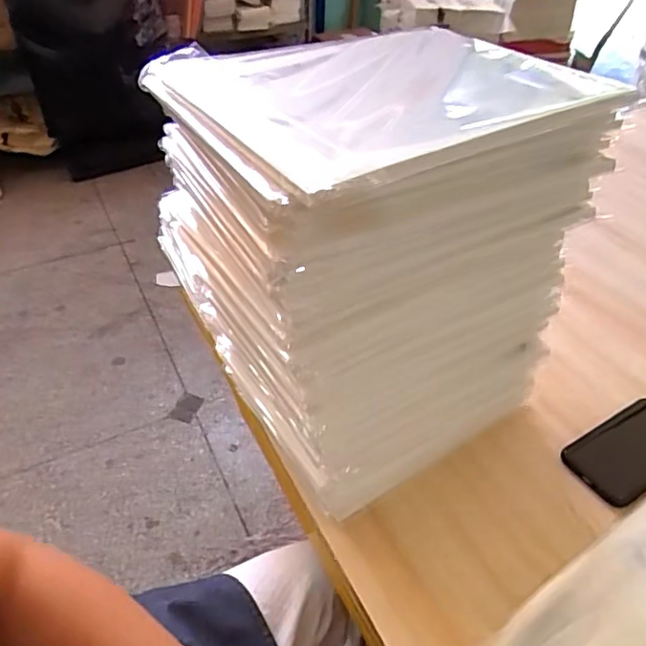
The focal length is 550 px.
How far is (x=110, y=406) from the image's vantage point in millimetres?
1644

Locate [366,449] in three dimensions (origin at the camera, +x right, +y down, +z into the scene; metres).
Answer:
(0.037, 0.109, 0.477)

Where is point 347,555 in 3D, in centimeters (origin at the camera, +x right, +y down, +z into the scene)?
(2.2, 21.4, 50.7)

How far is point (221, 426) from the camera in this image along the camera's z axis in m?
1.600

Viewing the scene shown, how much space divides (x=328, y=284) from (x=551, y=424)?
15.46 inches

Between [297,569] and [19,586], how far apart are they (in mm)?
300

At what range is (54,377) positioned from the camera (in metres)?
1.738

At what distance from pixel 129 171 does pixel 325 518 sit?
8.004 ft

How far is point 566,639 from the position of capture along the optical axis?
45.7cm

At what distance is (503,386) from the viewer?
1.810ft

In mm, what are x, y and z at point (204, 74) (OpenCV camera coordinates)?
(-87, -182, 404)

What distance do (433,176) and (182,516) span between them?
4.135 ft

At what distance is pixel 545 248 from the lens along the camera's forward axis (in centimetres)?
44.4

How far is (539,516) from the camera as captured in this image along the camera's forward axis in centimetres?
54.5

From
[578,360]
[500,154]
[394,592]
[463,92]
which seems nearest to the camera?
[500,154]

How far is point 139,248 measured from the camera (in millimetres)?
2203

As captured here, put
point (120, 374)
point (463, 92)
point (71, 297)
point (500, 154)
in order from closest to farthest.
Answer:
point (500, 154) → point (463, 92) → point (120, 374) → point (71, 297)

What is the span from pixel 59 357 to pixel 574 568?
67.21 inches

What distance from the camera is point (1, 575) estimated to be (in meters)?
0.346

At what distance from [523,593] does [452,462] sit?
13.6 centimetres

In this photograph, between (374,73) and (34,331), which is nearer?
(374,73)

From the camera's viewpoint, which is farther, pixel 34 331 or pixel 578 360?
pixel 34 331

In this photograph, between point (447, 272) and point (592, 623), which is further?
point (592, 623)
